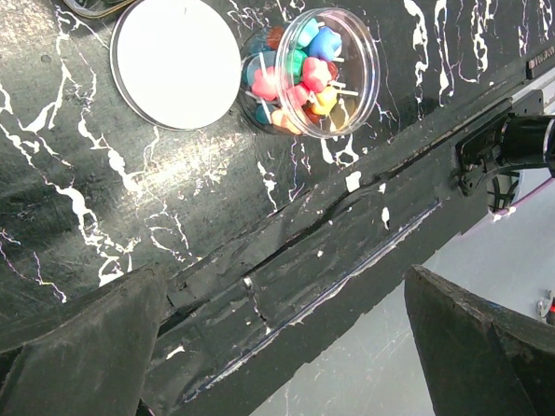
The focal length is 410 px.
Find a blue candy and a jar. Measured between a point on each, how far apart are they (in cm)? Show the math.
Blue candy: pixel (323, 48), depth ~ 27.3 cm
Jar: pixel (310, 97), depth ~ 28.9 cm
Difference in the image plane ~ 3.0 cm
Depth difference = 28.9 - 27.3 = 1.6 cm
Distance = sqrt(difference in the image plane**2 + depth difference**2) = sqrt(3.0**2 + 1.6**2) = 3.4 cm
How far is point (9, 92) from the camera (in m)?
0.21
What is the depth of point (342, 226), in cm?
38.6
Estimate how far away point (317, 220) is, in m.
0.38
